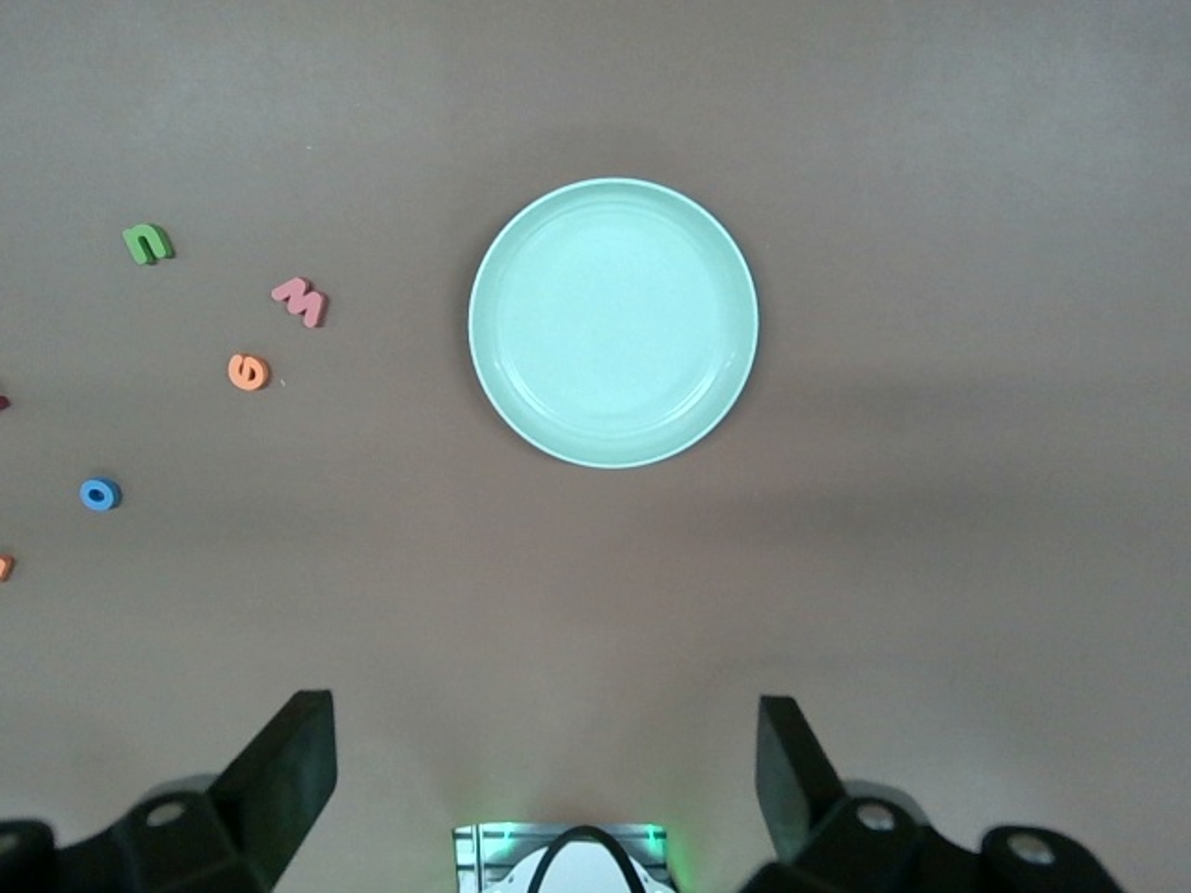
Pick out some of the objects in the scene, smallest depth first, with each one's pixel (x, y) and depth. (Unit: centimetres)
1. green letter n: [146, 242], 49.2 cm
2. light turquoise plate: [613, 322], 51.2 cm

